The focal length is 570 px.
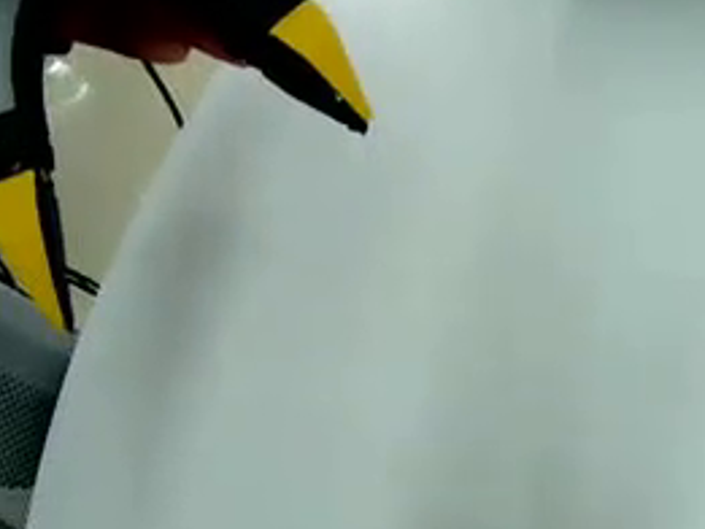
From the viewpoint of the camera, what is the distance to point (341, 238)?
0.245 metres

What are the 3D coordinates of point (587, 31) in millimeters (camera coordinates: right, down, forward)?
(116, -129, 268)

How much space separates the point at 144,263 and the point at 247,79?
0.128m

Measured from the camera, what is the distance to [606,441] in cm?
16.5

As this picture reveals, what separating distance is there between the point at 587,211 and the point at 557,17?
0.138 metres

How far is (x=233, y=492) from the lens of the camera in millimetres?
204

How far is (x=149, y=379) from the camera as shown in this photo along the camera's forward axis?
0.246 meters

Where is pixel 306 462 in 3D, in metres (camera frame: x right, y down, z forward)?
(-0.019, 0.071, 0.200)

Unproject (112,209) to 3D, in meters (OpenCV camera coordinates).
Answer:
(-0.730, -0.179, 1.597)

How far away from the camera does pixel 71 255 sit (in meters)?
1.573

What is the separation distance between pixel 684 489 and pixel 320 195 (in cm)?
19.5

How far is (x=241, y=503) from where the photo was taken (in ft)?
0.659

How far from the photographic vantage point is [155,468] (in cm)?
22.3

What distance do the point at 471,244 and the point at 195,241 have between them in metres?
0.138

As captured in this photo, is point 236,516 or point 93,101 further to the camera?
point 93,101

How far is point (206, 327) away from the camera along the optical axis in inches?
9.75

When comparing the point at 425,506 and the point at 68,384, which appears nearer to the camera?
the point at 425,506

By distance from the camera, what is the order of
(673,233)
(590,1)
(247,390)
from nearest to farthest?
(673,233) → (247,390) → (590,1)

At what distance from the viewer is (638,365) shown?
0.173m

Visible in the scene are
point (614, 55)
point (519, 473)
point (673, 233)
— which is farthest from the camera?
point (614, 55)

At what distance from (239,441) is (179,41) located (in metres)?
0.157

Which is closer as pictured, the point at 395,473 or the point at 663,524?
the point at 663,524

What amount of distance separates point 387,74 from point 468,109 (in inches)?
2.26
